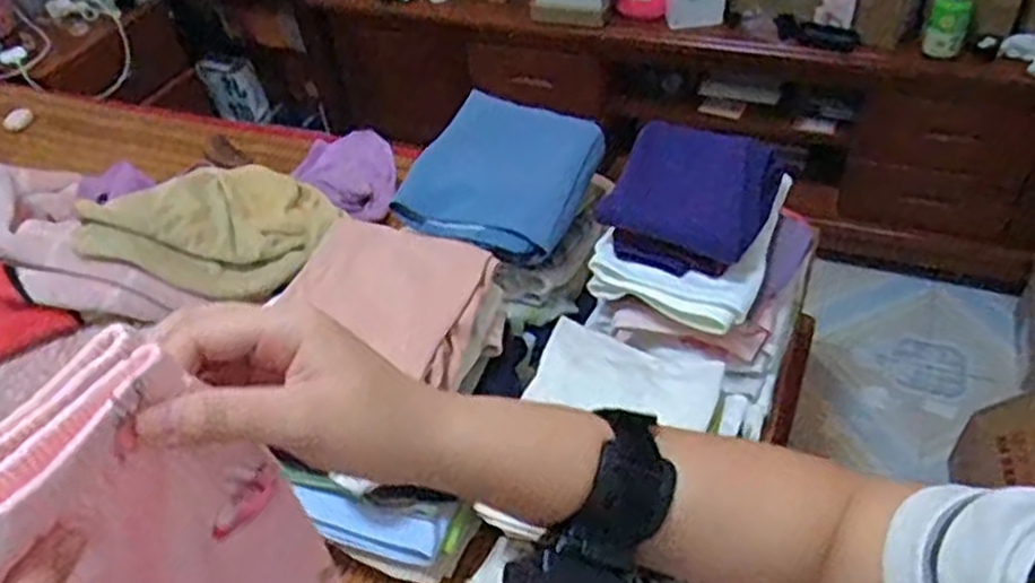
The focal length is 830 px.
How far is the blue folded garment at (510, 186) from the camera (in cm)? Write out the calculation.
Opposite edges: (419, 155), (581, 206)
True span ≈ 23.8 cm
Span in pixels = √((581 - 419)² + (206 - 155)²) = 170 px
Depth = focal length × true span / span in pixels = 830 × 23.8 / 170 = 116.2 cm
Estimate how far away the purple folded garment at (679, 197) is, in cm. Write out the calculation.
Opposite edges: (736, 135), (668, 272)
True span ≈ 19.2 cm
Span in pixels = √((736 - 668)² + (272 - 135)²) = 153 px
Depth = focal length × true span / span in pixels = 830 × 19.2 / 153 = 104.2 cm
